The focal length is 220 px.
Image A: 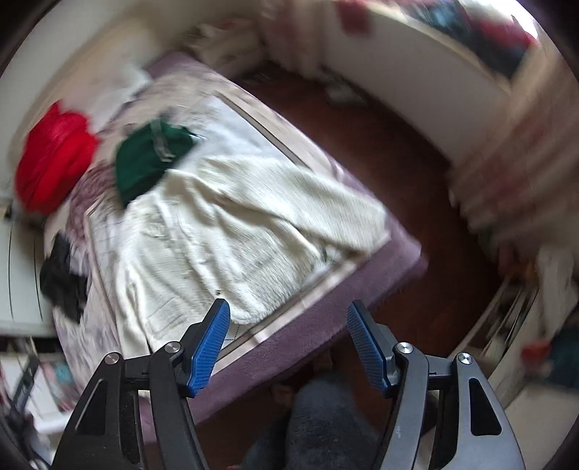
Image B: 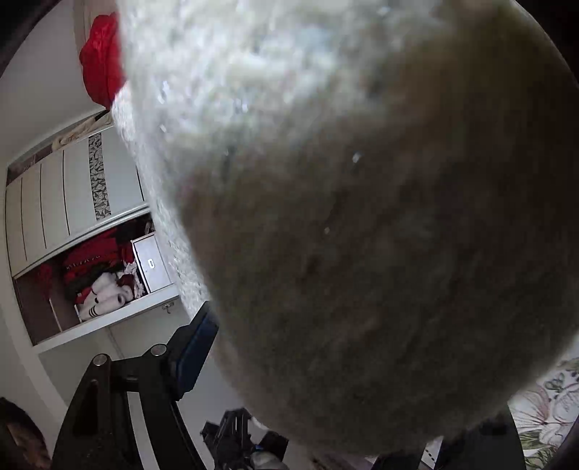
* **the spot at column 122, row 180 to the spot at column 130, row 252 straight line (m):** 0.604
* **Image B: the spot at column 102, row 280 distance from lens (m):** 1.367
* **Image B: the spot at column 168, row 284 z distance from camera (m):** 1.669
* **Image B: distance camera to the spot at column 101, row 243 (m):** 1.350
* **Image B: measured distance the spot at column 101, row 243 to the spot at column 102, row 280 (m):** 0.307
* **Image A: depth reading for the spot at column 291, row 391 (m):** 1.141
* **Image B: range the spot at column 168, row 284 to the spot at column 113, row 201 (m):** 0.848
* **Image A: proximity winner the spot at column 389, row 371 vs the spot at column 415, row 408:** spot at column 415, row 408
